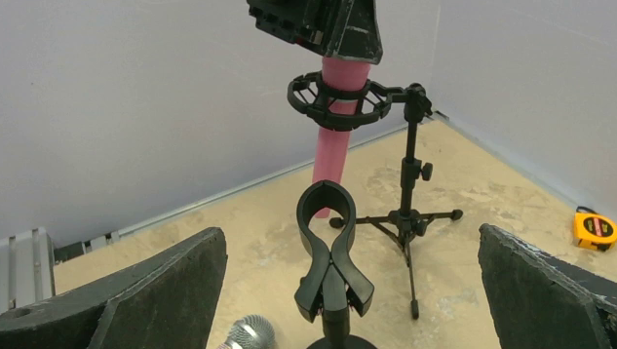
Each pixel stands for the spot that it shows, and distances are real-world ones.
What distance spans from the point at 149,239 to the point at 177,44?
0.29 m

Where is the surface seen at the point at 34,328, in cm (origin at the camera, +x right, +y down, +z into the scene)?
(-4.0, 2.3, 6.6)

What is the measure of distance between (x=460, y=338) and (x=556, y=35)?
0.45 m

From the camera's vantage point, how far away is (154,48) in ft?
1.99

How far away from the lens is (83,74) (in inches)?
23.11

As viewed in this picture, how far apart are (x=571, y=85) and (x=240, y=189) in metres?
0.56

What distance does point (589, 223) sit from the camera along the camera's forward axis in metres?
0.57

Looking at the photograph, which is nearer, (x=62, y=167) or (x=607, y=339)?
(x=607, y=339)

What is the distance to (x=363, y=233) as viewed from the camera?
621mm

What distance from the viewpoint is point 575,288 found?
0.08 meters

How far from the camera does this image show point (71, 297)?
89 millimetres

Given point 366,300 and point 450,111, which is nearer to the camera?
point 366,300

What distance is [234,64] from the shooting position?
2.195ft

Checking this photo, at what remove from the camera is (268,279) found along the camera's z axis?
574mm

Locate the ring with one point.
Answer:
(337, 100)

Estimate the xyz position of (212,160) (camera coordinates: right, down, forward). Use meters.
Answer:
(-0.161, -0.023, 0.742)

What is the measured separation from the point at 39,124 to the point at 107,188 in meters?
0.13

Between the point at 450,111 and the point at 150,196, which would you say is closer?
the point at 150,196
